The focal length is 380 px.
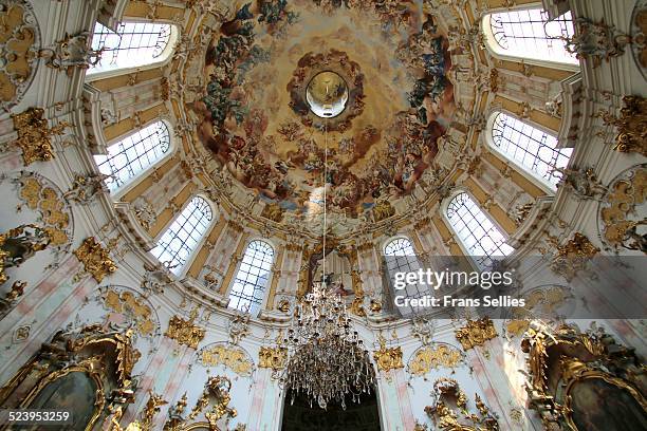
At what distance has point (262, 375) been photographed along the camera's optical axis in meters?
12.2

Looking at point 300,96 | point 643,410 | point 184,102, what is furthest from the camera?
point 300,96

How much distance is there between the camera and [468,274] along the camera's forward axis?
1359 centimetres

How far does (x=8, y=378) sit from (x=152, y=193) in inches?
276

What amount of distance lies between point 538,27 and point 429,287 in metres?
9.43

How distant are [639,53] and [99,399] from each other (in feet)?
45.5

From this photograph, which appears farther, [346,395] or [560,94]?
[346,395]

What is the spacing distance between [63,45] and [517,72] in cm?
1294

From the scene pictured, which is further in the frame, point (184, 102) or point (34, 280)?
point (184, 102)

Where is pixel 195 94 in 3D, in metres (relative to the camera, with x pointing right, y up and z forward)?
(-5.35, 5.04, 15.91)

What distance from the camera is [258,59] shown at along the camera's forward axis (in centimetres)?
1839

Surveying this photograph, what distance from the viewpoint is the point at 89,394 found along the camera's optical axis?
28.5 feet

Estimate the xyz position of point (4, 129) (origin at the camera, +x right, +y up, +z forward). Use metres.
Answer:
(-6.97, 1.88, 8.34)

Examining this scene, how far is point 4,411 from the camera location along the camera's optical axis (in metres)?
7.22

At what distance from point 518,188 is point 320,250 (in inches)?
339

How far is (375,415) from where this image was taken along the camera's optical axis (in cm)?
1245

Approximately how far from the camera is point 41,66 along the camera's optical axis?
28.5 feet

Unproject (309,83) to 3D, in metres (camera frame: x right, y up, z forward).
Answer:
(-0.76, 7.05, 20.45)

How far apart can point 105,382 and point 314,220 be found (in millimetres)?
11637

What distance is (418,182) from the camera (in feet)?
58.1

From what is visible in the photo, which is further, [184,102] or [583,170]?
[184,102]

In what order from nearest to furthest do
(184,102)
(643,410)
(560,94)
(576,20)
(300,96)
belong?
(643,410) < (576,20) < (560,94) < (184,102) < (300,96)

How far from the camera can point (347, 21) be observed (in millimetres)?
18438
